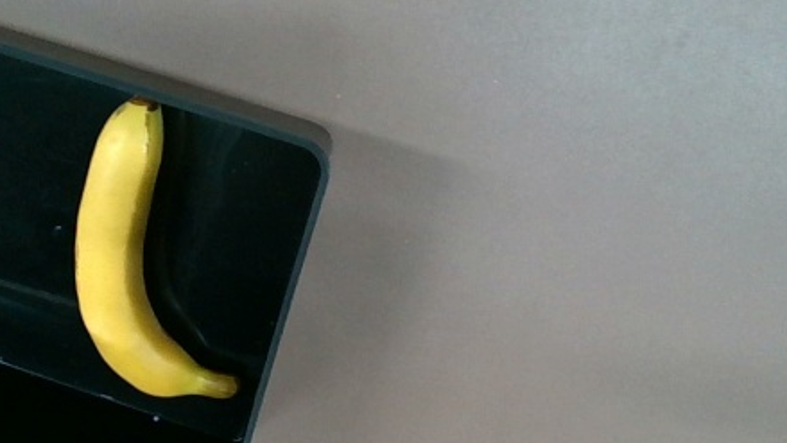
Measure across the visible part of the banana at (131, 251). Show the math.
Actual span ~ 16.3 cm
Edges: (98, 134), (172, 395)
Span in the image = sqrt((172 - 98)**2 + (395 - 134)**2) = 271 px
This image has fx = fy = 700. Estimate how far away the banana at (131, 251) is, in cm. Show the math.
Depth = focal length * actual span / span in the image = 700 * 16.3 / 271 = 42.1 cm
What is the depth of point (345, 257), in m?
0.416
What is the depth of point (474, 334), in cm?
41.9
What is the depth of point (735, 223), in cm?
37.0
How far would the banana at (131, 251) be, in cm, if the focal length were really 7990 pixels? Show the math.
Depth = focal length * actual span / span in the image = 7990 * 16.3 / 271 = 480.6 cm
